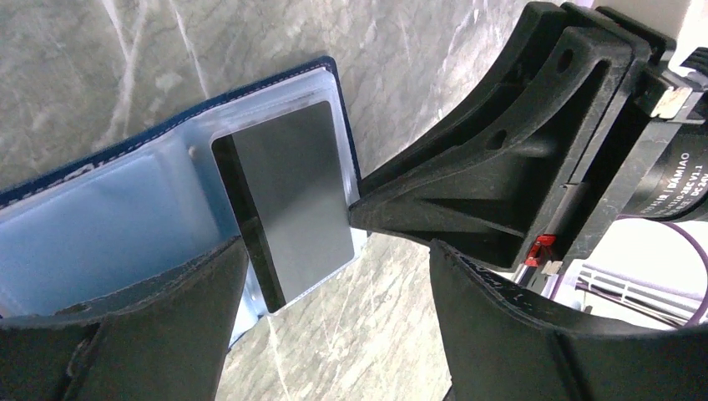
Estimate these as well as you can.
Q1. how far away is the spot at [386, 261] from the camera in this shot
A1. 9.7 inches from the camera.

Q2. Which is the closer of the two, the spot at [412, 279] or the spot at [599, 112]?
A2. The nearer one is the spot at [599, 112].

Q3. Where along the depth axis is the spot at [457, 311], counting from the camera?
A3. 4.2 inches, roughly.

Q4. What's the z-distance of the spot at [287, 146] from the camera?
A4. It's 5.8 inches away.

